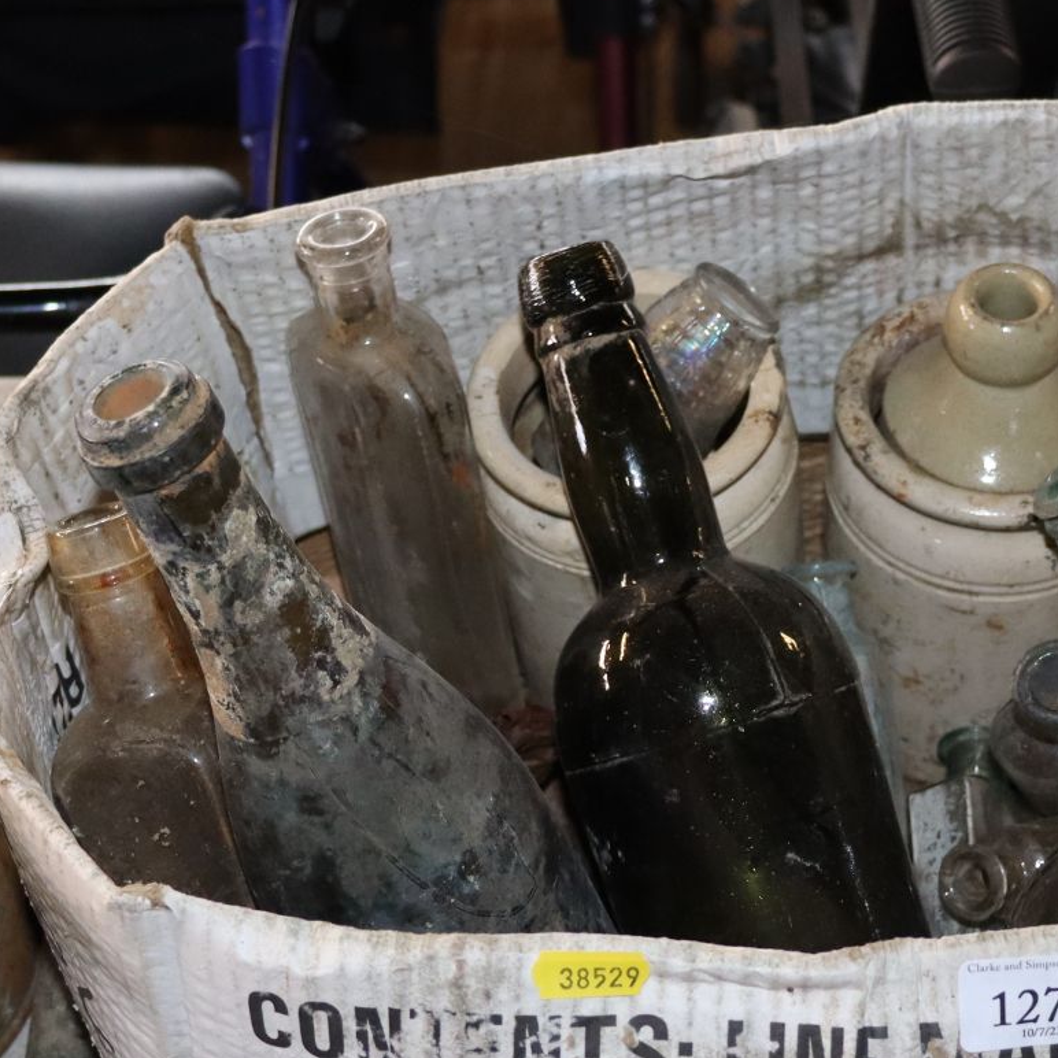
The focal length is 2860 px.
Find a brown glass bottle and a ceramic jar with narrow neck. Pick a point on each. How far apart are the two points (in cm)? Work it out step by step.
Brown glass bottle: at (700, 669), depth ≈ 75.9 cm
Ceramic jar with narrow neck: at (943, 506), depth ≈ 82.3 cm
Gap in the image plane ≈ 8.3 cm
Depth gap = 82.3 − 75.9 = 6.4 cm
Total distance = √(gap in the image plane² + depth gap²) = √(8.3² + 6.4²) = 10.5 cm
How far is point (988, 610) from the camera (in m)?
0.844
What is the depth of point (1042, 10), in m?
1.091
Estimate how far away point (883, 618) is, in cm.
86.4
